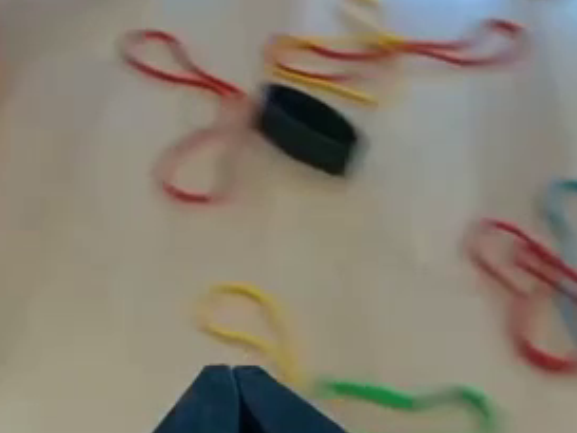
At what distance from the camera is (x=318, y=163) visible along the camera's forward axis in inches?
13.29

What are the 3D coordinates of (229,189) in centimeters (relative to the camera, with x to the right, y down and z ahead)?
(-2.9, -1.3, 32.3)

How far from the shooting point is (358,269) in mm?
305

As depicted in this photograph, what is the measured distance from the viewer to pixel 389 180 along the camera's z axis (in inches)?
13.50

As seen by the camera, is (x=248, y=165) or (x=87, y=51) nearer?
(x=248, y=165)

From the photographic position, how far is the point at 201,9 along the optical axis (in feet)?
1.346

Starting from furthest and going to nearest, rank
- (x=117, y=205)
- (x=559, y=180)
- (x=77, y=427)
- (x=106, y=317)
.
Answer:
(x=559, y=180) > (x=117, y=205) > (x=106, y=317) > (x=77, y=427)

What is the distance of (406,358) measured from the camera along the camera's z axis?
0.280 metres

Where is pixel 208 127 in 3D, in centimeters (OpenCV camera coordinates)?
(-4.1, -4.4, 34.6)

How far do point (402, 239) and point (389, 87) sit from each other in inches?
4.09

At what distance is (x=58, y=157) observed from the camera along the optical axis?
317mm

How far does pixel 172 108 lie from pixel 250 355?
0.145m

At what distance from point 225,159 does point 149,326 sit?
0.101 metres

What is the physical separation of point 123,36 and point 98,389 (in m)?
0.217

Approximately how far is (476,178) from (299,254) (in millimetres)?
102

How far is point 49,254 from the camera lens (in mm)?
281

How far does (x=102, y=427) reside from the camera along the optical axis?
0.236m

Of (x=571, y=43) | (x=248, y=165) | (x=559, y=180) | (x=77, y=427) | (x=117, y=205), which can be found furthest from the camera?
(x=571, y=43)

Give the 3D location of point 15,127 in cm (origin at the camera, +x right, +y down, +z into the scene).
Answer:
(-13.5, -4.5, 32.6)

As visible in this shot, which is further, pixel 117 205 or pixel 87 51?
pixel 87 51

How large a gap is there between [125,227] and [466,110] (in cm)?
19.2

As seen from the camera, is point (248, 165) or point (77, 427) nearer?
point (77, 427)

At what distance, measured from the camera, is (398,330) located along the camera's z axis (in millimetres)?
288
